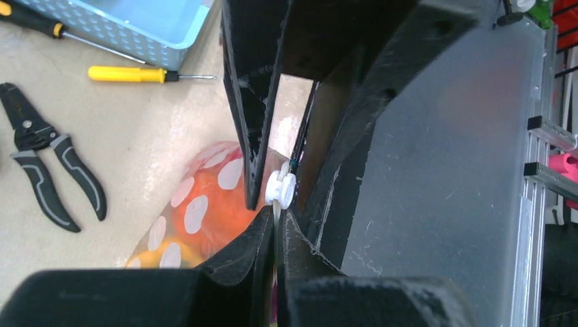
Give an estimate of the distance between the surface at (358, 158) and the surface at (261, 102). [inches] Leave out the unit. 15.0
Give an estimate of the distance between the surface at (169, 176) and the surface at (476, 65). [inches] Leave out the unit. 25.3
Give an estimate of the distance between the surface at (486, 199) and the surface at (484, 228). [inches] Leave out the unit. 2.2
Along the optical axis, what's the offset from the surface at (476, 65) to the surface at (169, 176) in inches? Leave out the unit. -9.9
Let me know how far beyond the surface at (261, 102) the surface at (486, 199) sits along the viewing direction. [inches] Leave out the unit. 18.3
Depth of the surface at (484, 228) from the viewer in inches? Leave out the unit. 22.3
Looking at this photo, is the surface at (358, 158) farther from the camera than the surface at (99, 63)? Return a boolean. true
